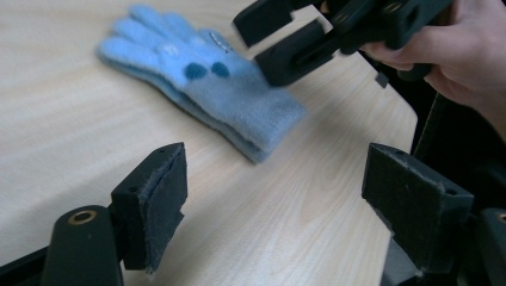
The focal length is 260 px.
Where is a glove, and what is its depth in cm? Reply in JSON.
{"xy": [204, 84], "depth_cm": 15.9}
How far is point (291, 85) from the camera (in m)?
0.255
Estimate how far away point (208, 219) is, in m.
0.136
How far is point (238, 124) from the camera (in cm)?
16.1
